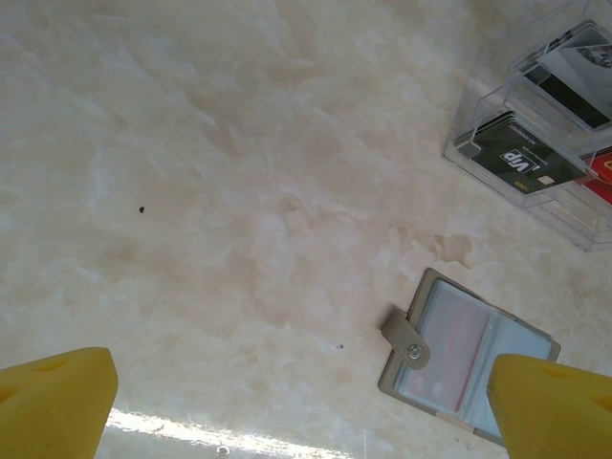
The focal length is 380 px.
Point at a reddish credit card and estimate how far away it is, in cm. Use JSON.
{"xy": [455, 325], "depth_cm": 30.3}
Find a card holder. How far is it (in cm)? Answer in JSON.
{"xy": [447, 343], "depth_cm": 29.9}
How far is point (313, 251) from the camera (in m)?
0.274
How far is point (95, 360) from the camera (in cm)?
8.6
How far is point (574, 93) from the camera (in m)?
0.274
